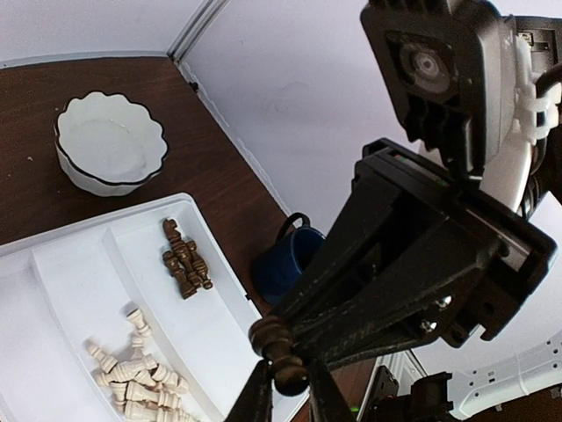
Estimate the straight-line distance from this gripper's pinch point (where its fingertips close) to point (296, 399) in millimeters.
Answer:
256

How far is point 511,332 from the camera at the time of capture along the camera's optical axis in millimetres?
473

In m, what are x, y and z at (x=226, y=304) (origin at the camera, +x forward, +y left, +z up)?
(0.330, 0.072, -0.100)

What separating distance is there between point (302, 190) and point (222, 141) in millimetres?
170

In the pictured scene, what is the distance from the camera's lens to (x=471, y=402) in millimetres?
282

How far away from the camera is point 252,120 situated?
536mm

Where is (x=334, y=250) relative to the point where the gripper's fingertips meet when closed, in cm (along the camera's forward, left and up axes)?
(1.4, -1.5, 4.2)

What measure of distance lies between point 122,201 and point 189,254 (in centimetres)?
9.9

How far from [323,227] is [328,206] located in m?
0.044

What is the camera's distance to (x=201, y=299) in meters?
0.313

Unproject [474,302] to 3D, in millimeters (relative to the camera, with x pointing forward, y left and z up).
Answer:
(104, -78, -35)

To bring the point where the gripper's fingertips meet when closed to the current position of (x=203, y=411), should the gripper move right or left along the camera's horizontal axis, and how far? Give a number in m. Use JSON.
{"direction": "left", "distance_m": 0.087}

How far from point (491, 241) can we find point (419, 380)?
385 millimetres

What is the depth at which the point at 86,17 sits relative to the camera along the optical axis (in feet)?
0.969

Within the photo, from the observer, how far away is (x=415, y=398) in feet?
1.136

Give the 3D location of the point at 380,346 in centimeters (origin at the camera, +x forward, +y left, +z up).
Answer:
(10.9, -3.8, -5.2)

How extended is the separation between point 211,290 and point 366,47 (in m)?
0.422

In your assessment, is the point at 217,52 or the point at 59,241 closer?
the point at 59,241

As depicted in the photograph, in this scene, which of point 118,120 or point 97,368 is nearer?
point 97,368

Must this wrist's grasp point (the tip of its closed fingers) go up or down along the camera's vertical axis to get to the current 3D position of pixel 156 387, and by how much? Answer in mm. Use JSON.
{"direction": "down", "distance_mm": 96}

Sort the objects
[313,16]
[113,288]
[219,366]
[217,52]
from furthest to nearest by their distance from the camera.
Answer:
[217,52], [313,16], [219,366], [113,288]

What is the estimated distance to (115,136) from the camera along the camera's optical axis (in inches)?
12.47

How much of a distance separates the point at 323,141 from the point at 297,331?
1.430 ft

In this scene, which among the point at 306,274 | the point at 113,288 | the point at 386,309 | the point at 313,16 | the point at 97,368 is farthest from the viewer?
the point at 313,16

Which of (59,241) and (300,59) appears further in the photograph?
(300,59)

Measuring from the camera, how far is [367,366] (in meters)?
0.465

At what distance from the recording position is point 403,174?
0.116 m
